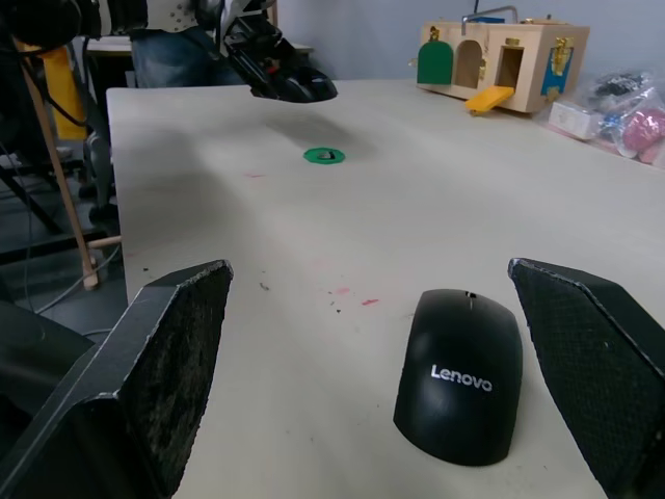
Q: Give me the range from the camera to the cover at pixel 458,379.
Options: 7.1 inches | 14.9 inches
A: 7.1 inches
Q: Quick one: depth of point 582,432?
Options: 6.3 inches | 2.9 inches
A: 2.9 inches
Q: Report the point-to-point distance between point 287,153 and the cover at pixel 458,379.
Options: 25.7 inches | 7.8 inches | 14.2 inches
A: 14.2 inches
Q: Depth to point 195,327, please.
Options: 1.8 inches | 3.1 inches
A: 3.1 inches
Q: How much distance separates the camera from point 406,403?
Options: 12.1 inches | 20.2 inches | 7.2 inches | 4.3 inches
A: 7.2 inches
